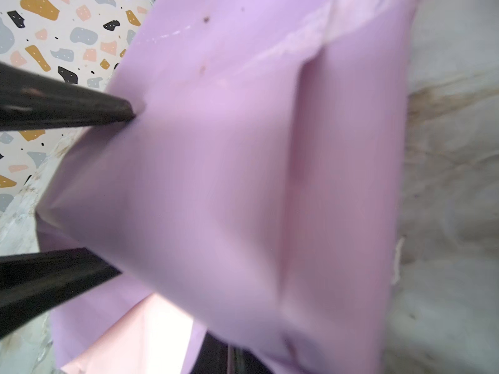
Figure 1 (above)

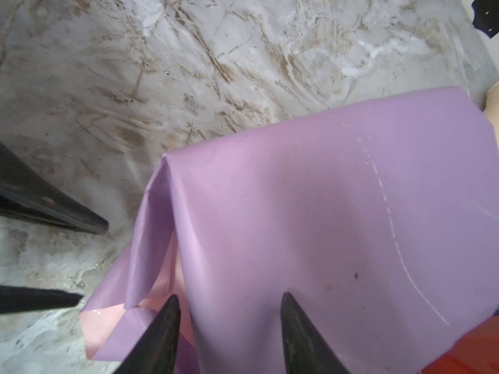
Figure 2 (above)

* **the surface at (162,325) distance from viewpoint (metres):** 0.072
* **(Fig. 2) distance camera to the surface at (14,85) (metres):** 0.135
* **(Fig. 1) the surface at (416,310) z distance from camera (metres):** 0.080
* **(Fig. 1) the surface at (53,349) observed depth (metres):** 0.149
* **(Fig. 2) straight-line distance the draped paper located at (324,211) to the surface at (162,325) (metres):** 0.083
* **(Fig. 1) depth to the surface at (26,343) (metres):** 0.166
